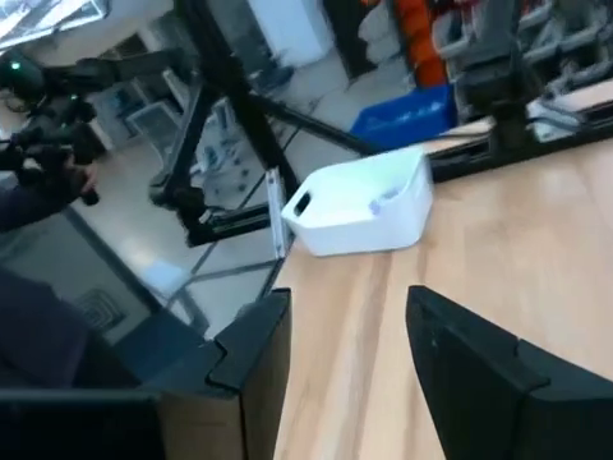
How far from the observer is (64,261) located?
1157 millimetres

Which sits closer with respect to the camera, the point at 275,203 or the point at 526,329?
the point at 526,329

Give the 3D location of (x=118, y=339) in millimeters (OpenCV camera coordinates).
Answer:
(-560, 325, 1222)

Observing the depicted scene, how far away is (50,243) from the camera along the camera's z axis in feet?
3.735

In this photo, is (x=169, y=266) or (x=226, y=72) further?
(x=169, y=266)

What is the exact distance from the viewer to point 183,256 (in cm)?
293.9

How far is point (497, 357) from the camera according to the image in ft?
0.220

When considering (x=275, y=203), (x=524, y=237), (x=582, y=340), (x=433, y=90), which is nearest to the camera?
(x=582, y=340)

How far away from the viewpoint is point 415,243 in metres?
0.548

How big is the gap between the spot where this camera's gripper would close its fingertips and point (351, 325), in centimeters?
38.1

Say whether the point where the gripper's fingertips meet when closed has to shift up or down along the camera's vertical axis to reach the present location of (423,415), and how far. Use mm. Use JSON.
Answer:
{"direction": "down", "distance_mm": 139}

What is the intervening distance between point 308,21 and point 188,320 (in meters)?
4.254

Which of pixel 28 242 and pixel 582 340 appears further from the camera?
pixel 28 242

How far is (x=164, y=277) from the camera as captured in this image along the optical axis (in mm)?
1137

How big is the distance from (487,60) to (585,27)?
174.6 cm

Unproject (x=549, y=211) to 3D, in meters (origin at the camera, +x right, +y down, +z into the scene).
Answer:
(0.286, -0.022, 0.481)

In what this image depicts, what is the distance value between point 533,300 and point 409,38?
7.908 feet

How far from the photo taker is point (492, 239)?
487 millimetres

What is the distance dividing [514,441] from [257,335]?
0.044 m

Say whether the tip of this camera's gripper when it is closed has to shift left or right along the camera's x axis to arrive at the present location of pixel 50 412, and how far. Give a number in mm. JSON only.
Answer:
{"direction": "left", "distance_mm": 33}

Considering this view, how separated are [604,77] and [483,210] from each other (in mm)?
1833

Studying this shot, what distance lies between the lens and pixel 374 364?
1.363 ft

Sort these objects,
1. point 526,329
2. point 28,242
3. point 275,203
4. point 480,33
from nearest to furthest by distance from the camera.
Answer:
point 526,329
point 480,33
point 275,203
point 28,242

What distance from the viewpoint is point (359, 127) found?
100.35 inches

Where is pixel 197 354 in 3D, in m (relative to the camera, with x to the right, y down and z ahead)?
(-0.018, 0.021, 0.069)

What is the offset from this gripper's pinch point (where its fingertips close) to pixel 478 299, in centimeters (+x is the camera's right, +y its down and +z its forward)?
(16.6, 5.2, 31.4)

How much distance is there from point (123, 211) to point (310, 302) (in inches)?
153.05
